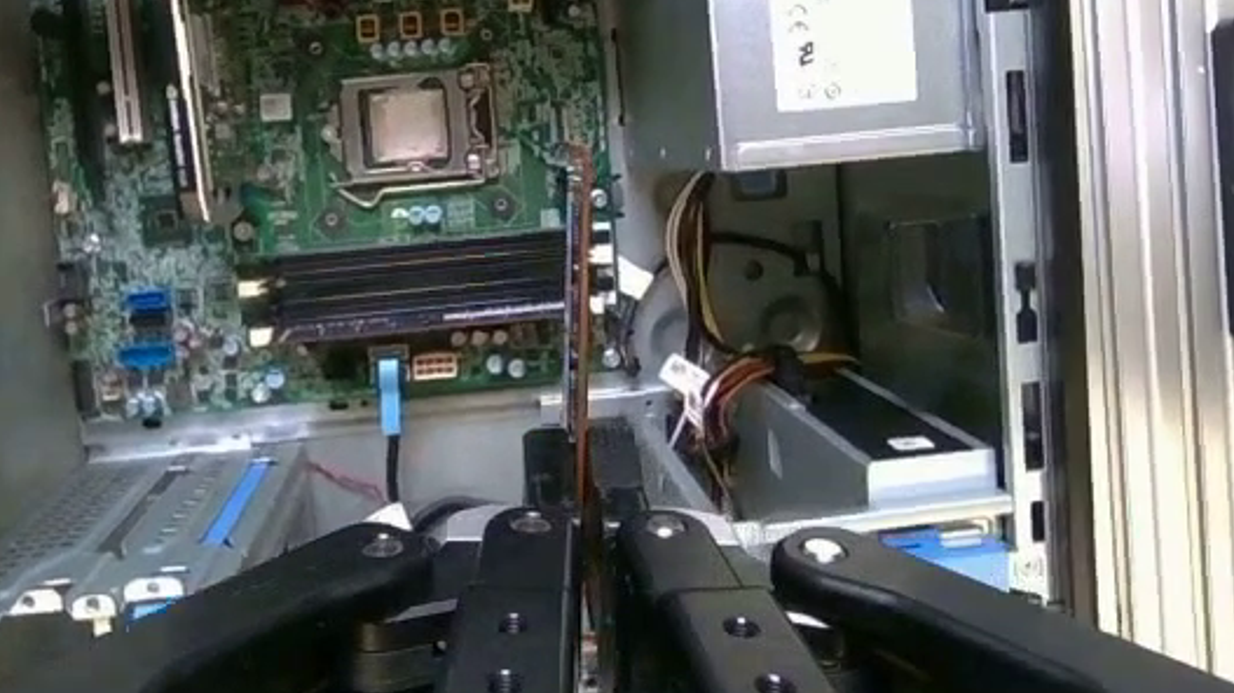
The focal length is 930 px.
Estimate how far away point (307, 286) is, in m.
0.404
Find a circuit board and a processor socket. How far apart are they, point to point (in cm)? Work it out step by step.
Circuit board: pixel (359, 8), depth: about 40.5 cm
Processor socket: pixel (417, 129), depth: about 40.5 cm
Difference across the image: about 5.9 cm
Depth difference = 40.5 - 40.5 = 0.0 cm
Total distance = sqrt(difference across the image^2 + depth difference^2) = sqrt(5.9^2 + 0.0^2) = 5.9 cm
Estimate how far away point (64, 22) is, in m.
0.394
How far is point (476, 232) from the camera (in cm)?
41.4
